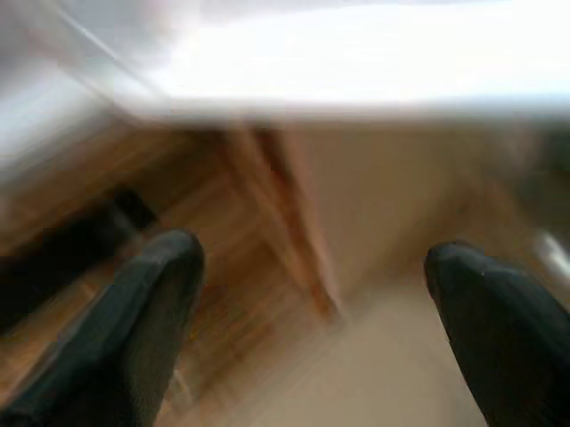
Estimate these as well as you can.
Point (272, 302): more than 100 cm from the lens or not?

no

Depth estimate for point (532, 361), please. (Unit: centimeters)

6.2 cm

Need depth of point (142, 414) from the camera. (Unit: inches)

2.5 in

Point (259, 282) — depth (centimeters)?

80.6 cm

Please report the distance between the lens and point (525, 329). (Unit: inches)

2.5 in

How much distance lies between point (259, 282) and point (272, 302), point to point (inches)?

2.2 in

